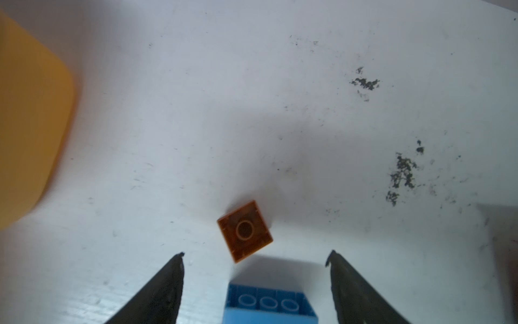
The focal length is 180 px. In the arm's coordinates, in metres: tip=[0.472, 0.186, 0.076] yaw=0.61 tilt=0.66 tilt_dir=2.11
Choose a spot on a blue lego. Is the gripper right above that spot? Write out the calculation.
Blue lego: at (269, 305)
Going straight down, the gripper lands at: (255, 244)
Error right in the picture ≈ 0.011 m
Error up in the picture ≈ -0.044 m
Picture right, in the arm's axes = (cos(yaw), sin(yaw)) = (cos(0.61), sin(0.61)) = (0.820, 0.573)
Picture up, in the arm's axes = (-sin(yaw), cos(yaw)) = (-0.573, 0.820)
Move = error right · picture right + error up · picture up = 0.011 · (0.820, 0.573) + (-0.044) · (-0.573, 0.820) = (0.034, -0.030) m
Target = tip + move = (0.472, 0.186) + (0.034, -0.030) = (0.506, 0.156) m
Distance to move = √(0.034² + (-0.030)²) = 0.045 m
Lined up (within 0.02 m)? 0.045 ≥ 0.02, so no
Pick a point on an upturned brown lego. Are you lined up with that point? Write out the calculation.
Upturned brown lego: at (244, 230)
Going straight down, the gripper lands at: (255, 244)
Error right in the picture ≈ -0.008 m
Error up in the picture ≈ 0.009 m
Picture right, in the arm's axes = (cos(yaw), sin(yaw)) = (cos(0.61), sin(0.61)) = (0.820, 0.573)
Picture up, in the arm's axes = (-sin(yaw), cos(yaw)) = (-0.573, 0.820)
Move = error right · picture right + error up · picture up = -0.008 · (0.820, 0.573) + 0.009 · (-0.573, 0.820) = (-0.012, 0.003) m
Target = tip + move = (0.472, 0.186) + (-0.012, 0.003) = (0.460, 0.189) m
Distance to move = √((-0.012)² + 0.003²) = 0.012 m
Lined up (within 0.02 m)? 0.012 < 0.02, so yes
